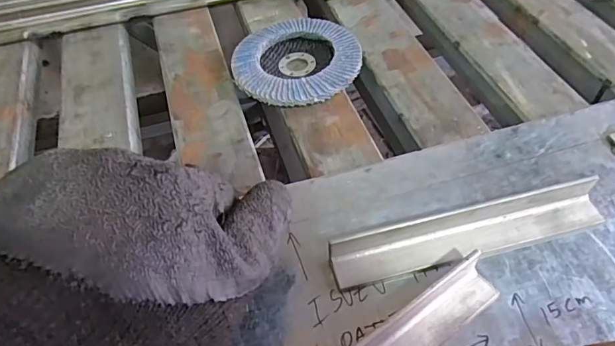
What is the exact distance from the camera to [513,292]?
9.16 inches

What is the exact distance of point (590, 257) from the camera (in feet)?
0.798

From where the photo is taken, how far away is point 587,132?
0.981ft

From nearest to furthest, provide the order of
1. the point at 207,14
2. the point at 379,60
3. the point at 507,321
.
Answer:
1. the point at 507,321
2. the point at 379,60
3. the point at 207,14

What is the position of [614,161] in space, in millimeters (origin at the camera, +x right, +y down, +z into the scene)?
(185, -7, 282)

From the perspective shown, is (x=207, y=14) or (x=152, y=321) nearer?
(x=152, y=321)

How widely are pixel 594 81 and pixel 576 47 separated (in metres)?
0.032

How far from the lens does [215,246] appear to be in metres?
0.173

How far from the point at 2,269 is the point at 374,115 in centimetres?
23.9

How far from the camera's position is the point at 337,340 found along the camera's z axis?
0.220 metres

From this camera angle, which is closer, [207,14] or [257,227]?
[257,227]

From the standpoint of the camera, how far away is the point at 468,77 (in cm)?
36.6

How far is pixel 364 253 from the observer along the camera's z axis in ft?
0.799

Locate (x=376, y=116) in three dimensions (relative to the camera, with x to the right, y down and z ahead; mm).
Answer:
(48, -39, 323)

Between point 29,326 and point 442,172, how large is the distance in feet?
0.734

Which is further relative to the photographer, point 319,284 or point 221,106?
point 221,106

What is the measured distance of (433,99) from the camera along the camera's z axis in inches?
13.00

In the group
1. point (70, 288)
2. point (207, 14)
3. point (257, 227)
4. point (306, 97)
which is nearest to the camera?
point (70, 288)

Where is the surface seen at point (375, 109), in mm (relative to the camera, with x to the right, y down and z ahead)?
(48, -44, 327)

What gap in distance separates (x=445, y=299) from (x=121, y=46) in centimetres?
31.5

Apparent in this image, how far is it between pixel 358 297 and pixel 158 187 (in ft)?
0.381

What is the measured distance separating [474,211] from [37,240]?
198 millimetres

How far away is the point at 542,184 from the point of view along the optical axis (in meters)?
0.275
